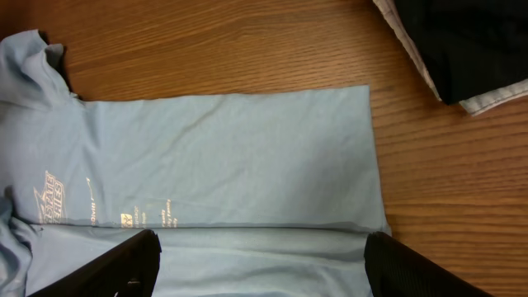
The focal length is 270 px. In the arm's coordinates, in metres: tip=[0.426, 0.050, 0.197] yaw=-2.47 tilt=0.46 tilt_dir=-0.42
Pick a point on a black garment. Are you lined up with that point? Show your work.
Black garment: at (468, 33)
Where the gripper would land: (303, 175)
Gap right in the picture ≈ 0.104 m
Gap up in the picture ≈ 0.102 m
Picture right, in the arm's axes = (cos(yaw), sin(yaw)) = (cos(-2.47), sin(-2.47)) = (-0.783, -0.622)
Picture up, in the arm's axes = (-sin(yaw), cos(yaw)) = (0.622, -0.783)
Move = gap right × picture right + gap up × picture up = 0.104 × (-0.783, -0.622) + 0.102 × (0.622, -0.783) = (-0.018, -0.145) m
Target = tip + move = (0.426, 0.050) + (-0.018, -0.145) = (0.408, -0.095) m
Distance to move = √((-0.018)² + (-0.145)²) = 0.146 m
Lined up (within 0.02 m)? 0.146 ≥ 0.02, so no
